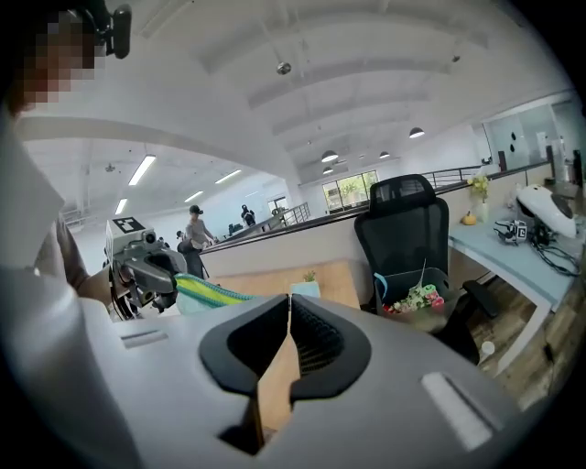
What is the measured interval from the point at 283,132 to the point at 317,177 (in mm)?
2872

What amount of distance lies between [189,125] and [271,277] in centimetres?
176.6

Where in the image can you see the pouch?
[212, 294]

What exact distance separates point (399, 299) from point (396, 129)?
713.9cm

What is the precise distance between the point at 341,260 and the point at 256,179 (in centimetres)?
542.2

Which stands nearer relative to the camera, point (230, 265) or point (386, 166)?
point (230, 265)

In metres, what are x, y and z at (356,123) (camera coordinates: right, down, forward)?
(2.378, -3.943, 4.134)

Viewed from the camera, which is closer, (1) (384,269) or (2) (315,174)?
(1) (384,269)

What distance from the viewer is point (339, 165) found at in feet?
19.568

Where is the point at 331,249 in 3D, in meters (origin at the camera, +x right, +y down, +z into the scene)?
(0.246, 0.128, 0.843)

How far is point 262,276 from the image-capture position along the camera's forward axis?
93.0 centimetres

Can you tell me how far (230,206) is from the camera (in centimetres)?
584.0

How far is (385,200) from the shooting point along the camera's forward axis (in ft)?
2.011

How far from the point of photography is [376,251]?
0.666m

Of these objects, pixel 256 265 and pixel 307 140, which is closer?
pixel 256 265

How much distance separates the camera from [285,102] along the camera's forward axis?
2692 mm

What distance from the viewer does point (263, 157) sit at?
10.185ft

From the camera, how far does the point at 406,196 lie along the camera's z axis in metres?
0.569
